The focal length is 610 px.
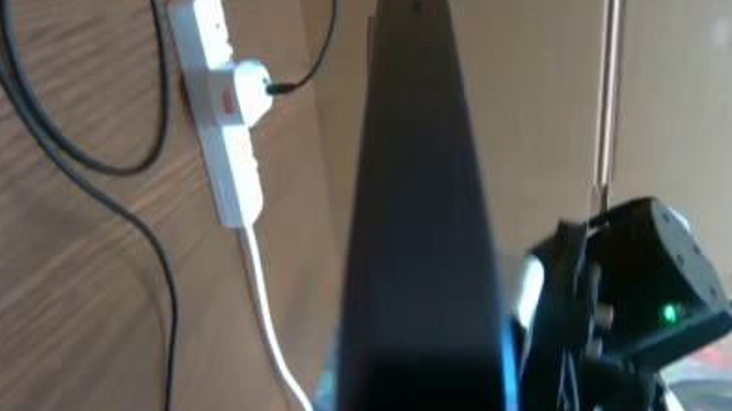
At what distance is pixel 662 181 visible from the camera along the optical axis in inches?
36.11

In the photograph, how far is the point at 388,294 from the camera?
6.2 cm

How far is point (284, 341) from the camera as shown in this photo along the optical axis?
74.2cm

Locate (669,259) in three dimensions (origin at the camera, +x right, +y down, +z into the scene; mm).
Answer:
(126, 22, 240)

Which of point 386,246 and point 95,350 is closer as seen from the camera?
point 386,246

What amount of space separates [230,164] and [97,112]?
158mm

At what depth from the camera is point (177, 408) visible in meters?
0.486

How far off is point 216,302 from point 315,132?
1.422 feet

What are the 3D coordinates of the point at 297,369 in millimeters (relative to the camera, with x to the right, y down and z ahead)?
(-88, 212, 786)

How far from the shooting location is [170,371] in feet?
1.557

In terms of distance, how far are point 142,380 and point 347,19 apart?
619 millimetres

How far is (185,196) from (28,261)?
18.1cm

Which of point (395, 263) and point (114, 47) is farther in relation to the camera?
point (114, 47)

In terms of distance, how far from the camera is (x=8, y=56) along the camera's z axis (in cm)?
33.5

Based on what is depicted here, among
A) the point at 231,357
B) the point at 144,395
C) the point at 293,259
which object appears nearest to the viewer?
the point at 144,395

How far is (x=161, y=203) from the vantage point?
0.478m

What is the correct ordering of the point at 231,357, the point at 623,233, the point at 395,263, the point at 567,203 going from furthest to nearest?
the point at 567,203, the point at 231,357, the point at 623,233, the point at 395,263

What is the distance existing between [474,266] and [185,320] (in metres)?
0.474

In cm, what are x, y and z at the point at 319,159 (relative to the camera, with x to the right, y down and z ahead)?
(-7.0, -7.2, 96.0)

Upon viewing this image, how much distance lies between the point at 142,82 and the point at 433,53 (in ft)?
1.314

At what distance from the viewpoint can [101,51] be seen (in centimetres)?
41.6

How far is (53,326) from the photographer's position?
1.163ft

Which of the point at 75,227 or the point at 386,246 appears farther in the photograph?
the point at 75,227
